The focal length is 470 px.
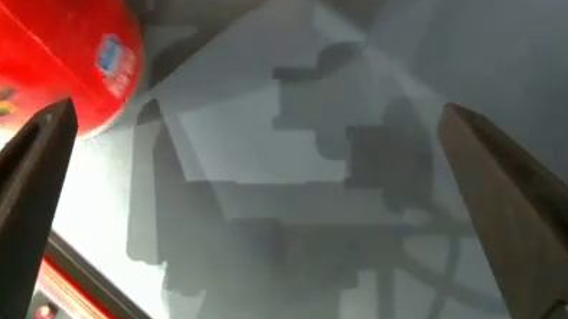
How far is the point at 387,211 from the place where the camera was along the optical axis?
0.632ft

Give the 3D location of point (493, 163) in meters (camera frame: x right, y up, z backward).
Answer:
(0.043, -0.001, -0.105)

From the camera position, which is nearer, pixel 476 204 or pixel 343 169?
pixel 476 204

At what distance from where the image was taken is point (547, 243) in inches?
3.49

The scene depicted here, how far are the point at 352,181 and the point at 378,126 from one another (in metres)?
0.03

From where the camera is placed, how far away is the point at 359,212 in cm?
19.1

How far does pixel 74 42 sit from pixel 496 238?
11.4cm

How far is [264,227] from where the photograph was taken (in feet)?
0.60

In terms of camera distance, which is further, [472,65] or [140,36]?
[472,65]

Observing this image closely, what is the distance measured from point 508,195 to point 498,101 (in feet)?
0.39

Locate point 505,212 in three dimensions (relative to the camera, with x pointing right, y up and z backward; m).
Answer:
(0.044, -0.011, -0.102)

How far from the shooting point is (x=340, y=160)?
19.2 centimetres

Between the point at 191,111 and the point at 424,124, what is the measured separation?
0.313 feet

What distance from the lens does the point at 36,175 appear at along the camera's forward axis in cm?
9.0

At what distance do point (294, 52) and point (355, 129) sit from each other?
0.04m

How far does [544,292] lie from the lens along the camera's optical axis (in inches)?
3.52

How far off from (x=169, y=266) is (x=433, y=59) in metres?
0.14

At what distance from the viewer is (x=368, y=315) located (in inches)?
7.31

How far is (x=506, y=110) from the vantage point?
20.7 cm

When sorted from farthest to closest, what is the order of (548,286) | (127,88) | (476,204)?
(127,88)
(476,204)
(548,286)

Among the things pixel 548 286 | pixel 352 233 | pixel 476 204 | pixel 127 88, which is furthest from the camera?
pixel 352 233

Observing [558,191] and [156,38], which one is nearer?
[558,191]

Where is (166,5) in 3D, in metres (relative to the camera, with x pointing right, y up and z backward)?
(-0.049, 0.065, -0.190)
